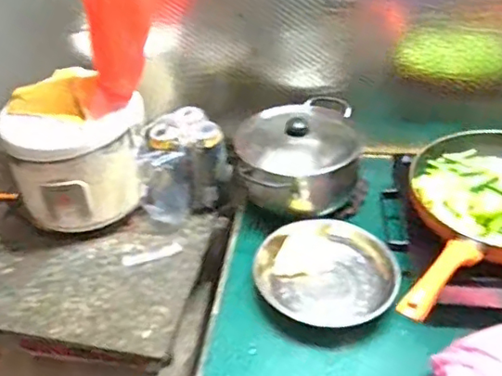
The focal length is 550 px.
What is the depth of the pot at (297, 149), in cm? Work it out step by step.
Endpoints: (233, 151), (362, 151)
True size ≈ 23.9 cm
Apparent size = 362 - 233 = 129 px
Depth = focal length * true size / apparent size = 550 * 23.9 / 129 = 101.9 cm
